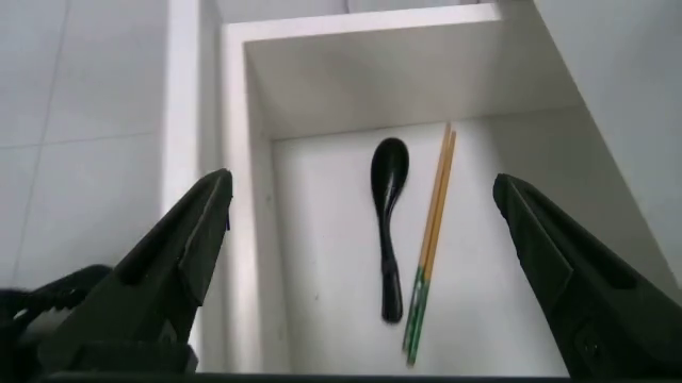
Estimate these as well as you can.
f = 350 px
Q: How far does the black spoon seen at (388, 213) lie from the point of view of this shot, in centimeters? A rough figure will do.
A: Approx. 33cm.
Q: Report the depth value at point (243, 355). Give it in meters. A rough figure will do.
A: Approx. 0.18m.
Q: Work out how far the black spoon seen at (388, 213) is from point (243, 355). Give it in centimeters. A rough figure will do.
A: Approx. 19cm.
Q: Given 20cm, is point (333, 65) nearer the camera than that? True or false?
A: False.
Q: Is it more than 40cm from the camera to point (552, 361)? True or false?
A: False.
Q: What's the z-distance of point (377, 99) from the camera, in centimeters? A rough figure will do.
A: Approx. 33cm.
